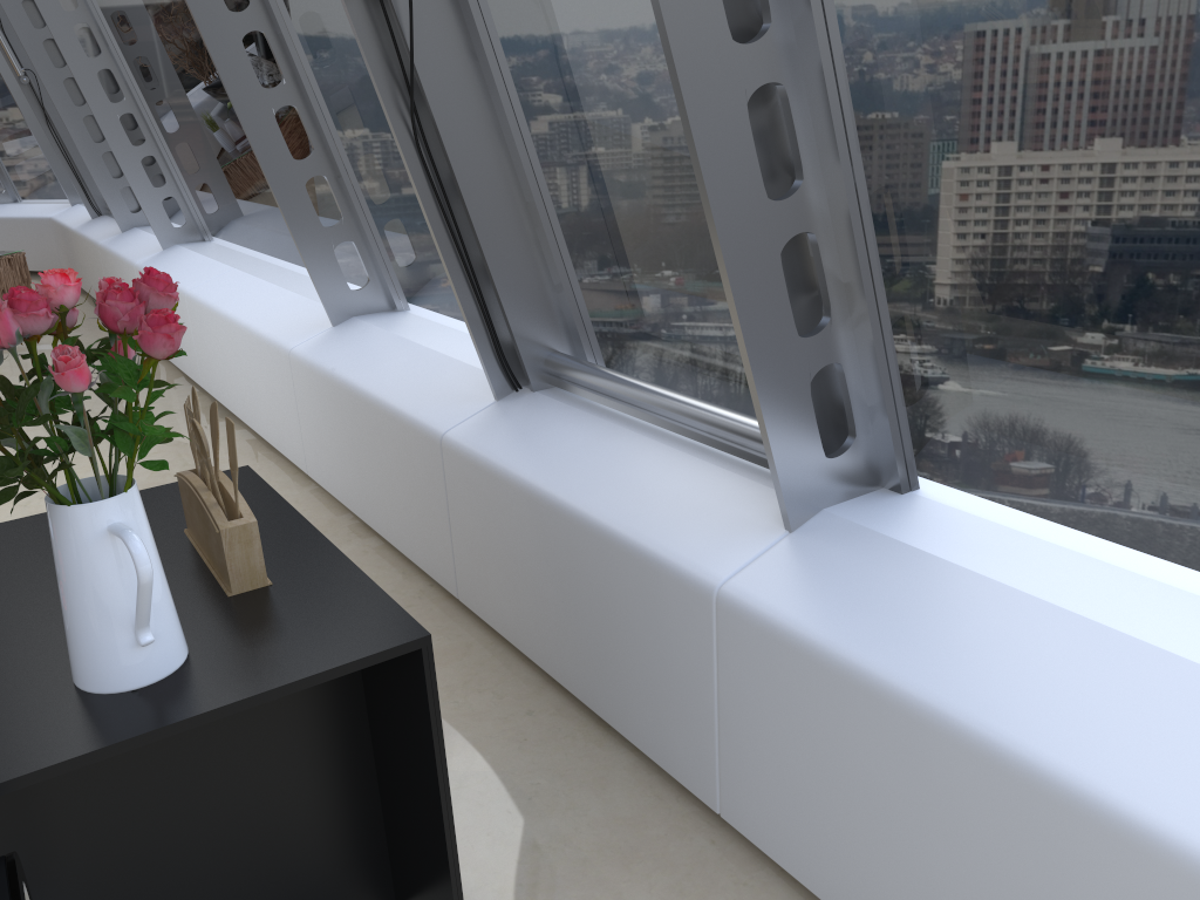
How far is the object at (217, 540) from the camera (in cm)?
190.8
